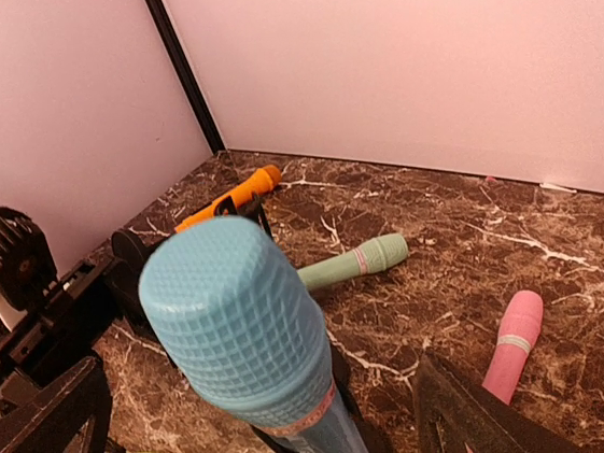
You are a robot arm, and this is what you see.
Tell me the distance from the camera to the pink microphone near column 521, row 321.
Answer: 28.5cm.
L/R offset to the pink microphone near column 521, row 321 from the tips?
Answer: 25.3cm to the right.
